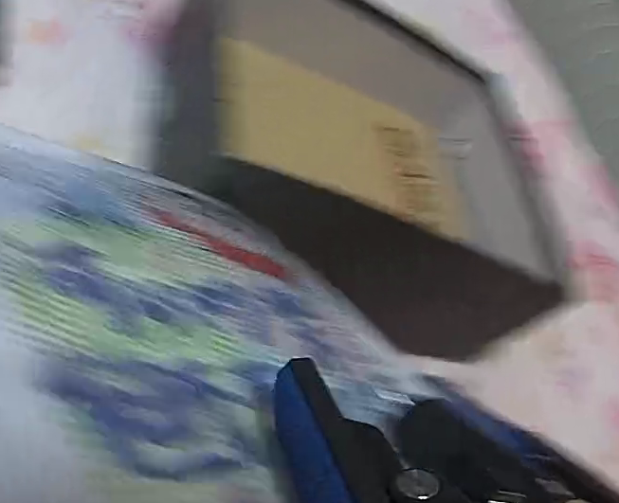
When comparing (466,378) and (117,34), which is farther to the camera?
(466,378)

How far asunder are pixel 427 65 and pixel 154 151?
0.29 meters

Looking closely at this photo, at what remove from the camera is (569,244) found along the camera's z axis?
2.283ft

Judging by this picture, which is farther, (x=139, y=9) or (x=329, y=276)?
(x=139, y=9)

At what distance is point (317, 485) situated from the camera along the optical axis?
0.09 metres

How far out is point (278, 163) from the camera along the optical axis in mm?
412

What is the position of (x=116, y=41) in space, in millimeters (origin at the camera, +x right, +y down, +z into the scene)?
(-133, -151, 381)

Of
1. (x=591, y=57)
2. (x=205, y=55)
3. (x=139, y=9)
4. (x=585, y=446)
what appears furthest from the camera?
(x=591, y=57)

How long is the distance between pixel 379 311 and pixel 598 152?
0.58 meters

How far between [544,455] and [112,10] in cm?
39.6

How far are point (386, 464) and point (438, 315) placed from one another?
1.085 ft

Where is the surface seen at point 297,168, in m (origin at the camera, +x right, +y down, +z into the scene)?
(-0.008, -0.060, 0.421)

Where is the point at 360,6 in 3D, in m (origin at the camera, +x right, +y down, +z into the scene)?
(0.051, -0.200, 0.456)

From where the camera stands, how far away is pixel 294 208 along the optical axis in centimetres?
29.4

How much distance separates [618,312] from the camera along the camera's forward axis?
662 millimetres

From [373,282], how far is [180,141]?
0.15 meters

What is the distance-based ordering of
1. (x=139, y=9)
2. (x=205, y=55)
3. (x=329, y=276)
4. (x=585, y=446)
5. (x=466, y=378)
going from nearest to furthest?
1. (x=205, y=55)
2. (x=329, y=276)
3. (x=139, y=9)
4. (x=466, y=378)
5. (x=585, y=446)

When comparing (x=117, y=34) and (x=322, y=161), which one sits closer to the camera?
(x=117, y=34)

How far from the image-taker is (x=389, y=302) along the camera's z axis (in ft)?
1.26

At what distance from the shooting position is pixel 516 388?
0.50 m

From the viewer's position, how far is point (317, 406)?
0.11 metres

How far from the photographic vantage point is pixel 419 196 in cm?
50.0

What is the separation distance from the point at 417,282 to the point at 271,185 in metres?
0.14
